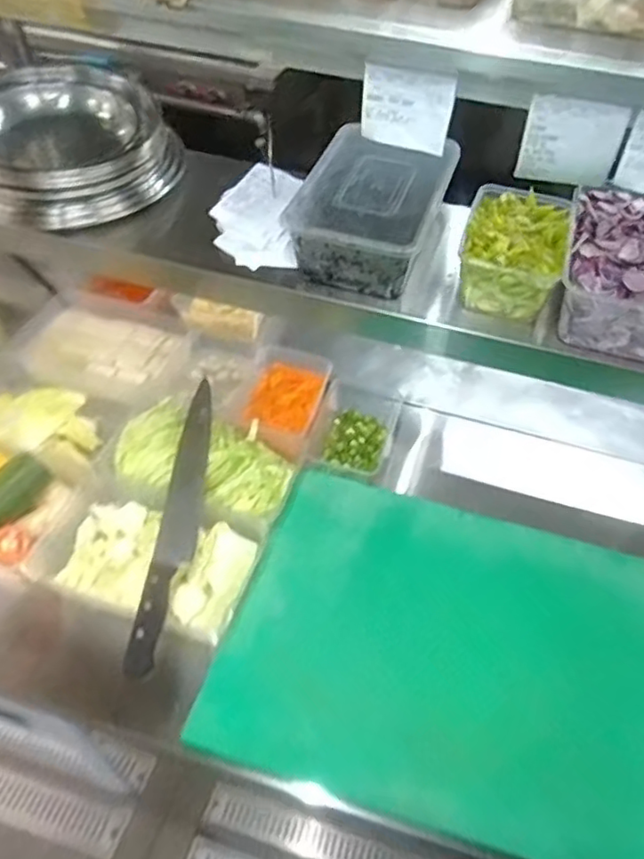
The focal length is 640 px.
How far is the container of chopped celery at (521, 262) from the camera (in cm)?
75.1
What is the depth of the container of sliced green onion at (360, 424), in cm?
97.8
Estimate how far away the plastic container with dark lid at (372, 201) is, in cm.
76.7
